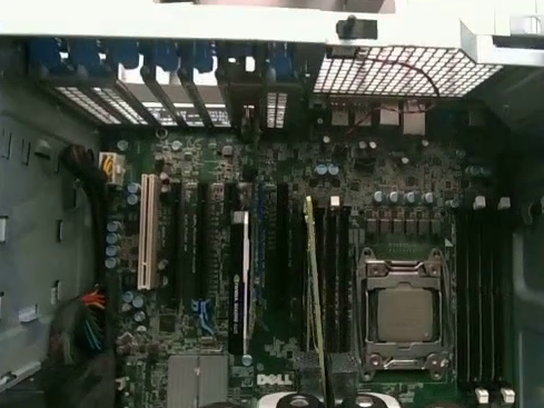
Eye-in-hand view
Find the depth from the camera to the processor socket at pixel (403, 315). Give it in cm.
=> 33.5 cm
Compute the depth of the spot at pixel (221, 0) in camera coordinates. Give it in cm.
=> 37.3 cm
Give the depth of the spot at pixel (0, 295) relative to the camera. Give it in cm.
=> 22.8 cm
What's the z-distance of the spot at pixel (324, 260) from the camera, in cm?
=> 34.0 cm
